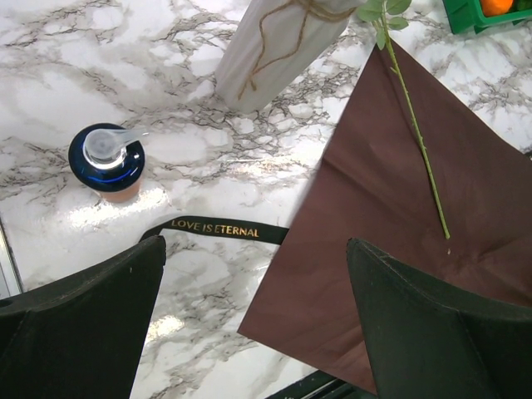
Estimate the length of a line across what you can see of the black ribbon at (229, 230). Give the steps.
Actual size ≈ 17.8 cm
Endpoints: (152, 228), (287, 232)
Size in the image = √((287 - 152)² + (232 - 228)²) = 135 px
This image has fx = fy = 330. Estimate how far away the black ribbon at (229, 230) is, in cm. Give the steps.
Depth = focal length × actual size / size in the image = 330 × 17.8 / 135 = 43.5 cm
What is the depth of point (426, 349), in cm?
7.7
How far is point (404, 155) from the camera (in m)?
0.547
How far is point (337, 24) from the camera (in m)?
0.260
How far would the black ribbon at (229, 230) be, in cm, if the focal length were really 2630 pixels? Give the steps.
Depth = focal length × actual size / size in the image = 2630 × 17.8 / 135 = 346.8 cm
